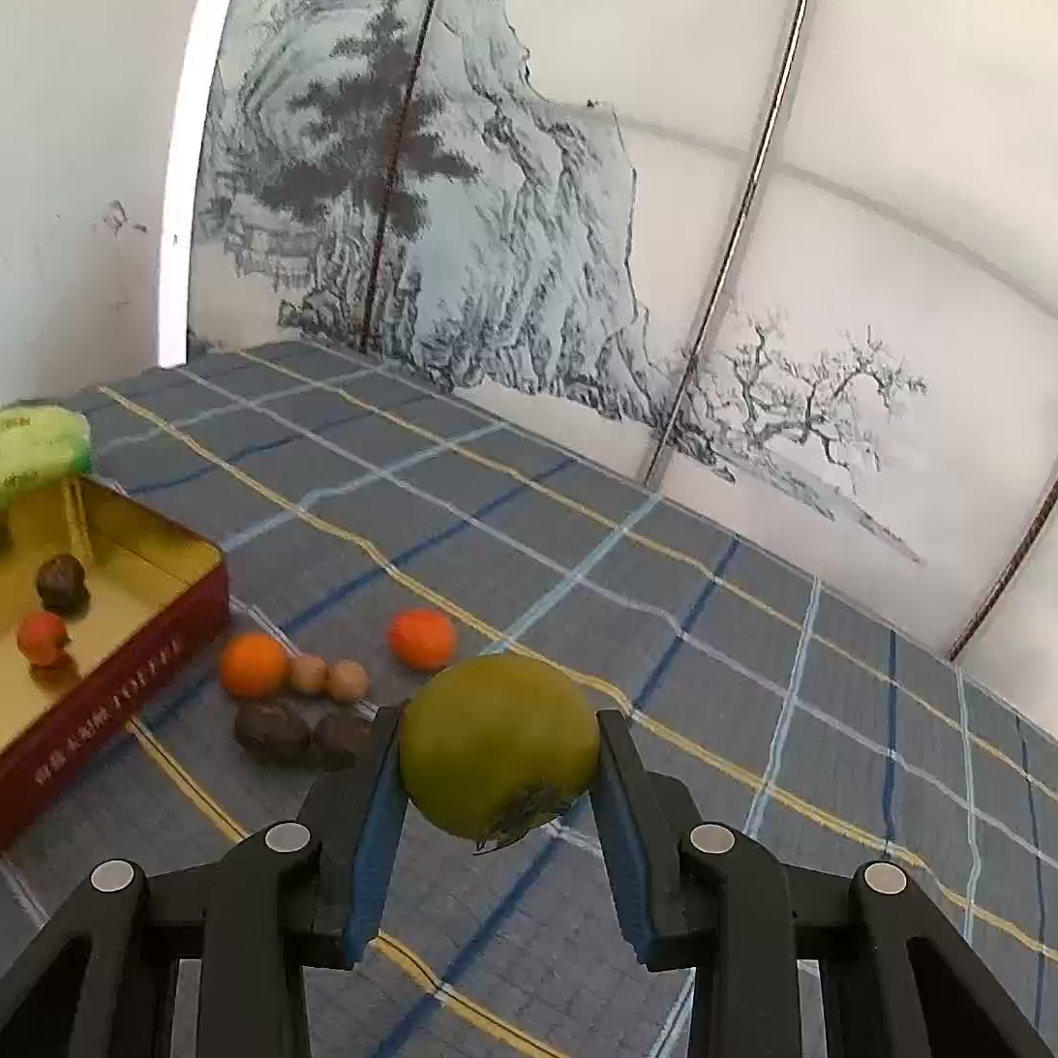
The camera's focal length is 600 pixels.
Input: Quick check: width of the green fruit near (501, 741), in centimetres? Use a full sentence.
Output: To fit around the green fruit near (501, 741), the fingers should spread 3.7 cm.
